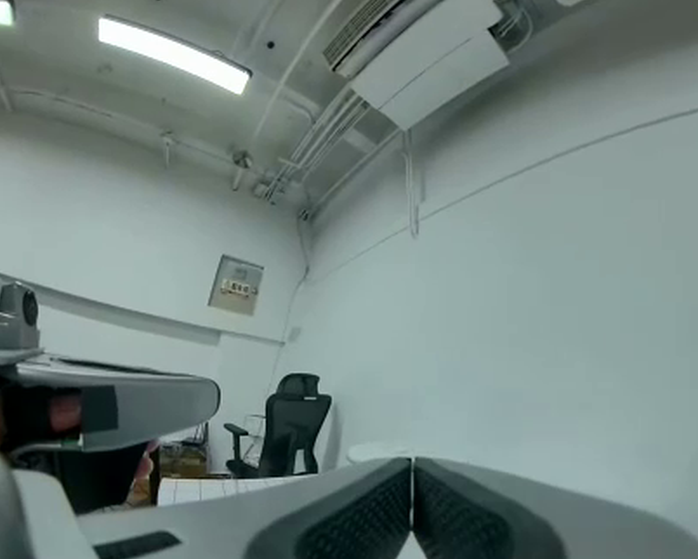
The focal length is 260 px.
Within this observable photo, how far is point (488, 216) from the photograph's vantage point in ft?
3.617

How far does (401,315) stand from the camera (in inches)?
55.20

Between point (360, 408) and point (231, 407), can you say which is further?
point (231, 407)

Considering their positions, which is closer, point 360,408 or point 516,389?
point 516,389

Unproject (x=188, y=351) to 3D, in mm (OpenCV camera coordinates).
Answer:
(-1488, 593, 2289)

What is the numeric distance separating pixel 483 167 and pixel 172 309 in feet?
8.600

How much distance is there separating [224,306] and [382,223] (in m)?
1.685

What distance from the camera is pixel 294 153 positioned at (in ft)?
8.006

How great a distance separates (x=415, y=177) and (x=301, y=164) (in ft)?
4.032

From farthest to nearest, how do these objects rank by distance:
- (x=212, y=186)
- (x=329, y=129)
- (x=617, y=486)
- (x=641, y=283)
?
(x=212, y=186), (x=329, y=129), (x=641, y=283), (x=617, y=486)

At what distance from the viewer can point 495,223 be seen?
1.059 metres

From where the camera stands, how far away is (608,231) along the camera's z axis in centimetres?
62.5

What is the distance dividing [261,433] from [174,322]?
1293 mm

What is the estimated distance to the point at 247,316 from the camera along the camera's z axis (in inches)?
103.00

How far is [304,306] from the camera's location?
8.840 feet

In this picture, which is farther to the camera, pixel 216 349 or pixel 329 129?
pixel 216 349

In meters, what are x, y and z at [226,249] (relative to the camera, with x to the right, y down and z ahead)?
(-1.221, -0.321, 2.681)

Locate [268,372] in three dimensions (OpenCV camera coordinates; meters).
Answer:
(-0.834, 0.895, 2.572)

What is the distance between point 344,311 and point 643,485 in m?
1.880

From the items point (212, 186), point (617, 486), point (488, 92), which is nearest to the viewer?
point (617, 486)

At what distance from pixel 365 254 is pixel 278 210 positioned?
1.568 meters

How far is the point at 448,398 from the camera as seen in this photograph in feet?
3.175

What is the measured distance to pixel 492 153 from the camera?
1229 mm
